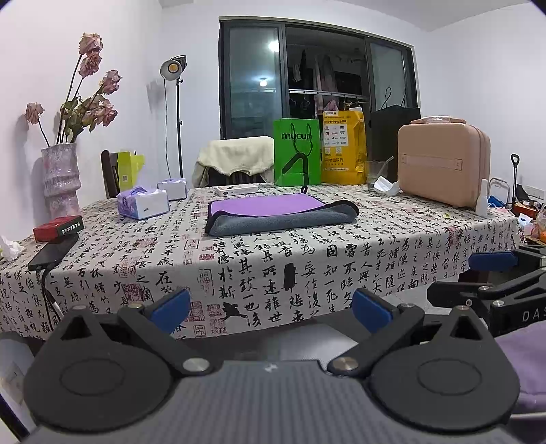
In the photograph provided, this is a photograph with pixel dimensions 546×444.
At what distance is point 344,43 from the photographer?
2477mm

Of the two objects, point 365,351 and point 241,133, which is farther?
point 241,133

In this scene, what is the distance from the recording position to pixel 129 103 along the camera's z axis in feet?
4.382

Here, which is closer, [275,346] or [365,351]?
[365,351]

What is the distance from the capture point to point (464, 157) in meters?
0.498

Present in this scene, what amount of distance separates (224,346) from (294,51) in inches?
154.39

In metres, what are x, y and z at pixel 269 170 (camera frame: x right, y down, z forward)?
(-0.016, -0.402, 1.794)

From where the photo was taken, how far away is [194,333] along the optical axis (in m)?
0.352

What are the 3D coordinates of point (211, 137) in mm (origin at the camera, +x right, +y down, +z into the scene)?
(-540, -799, 2131)

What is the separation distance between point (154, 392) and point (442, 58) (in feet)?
12.924

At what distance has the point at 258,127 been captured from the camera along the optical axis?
7.827 feet

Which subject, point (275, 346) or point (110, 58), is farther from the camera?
point (110, 58)

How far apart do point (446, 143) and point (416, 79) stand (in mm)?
2731

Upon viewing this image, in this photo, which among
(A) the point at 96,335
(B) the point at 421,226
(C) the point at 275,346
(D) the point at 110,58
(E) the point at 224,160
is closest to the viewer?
(A) the point at 96,335

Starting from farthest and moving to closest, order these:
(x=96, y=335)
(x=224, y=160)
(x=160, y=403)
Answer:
(x=224, y=160) > (x=96, y=335) > (x=160, y=403)

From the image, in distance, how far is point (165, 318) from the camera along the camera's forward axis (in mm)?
108

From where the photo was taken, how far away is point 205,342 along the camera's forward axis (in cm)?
35.5

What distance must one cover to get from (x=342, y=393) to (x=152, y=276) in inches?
12.95

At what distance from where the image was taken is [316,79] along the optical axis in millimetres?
3220

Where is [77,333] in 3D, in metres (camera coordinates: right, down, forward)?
(-0.073, 0.040, 0.069)

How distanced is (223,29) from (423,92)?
240.0cm

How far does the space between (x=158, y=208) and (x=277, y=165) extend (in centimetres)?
54.6

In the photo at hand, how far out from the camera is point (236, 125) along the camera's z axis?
2.340 m
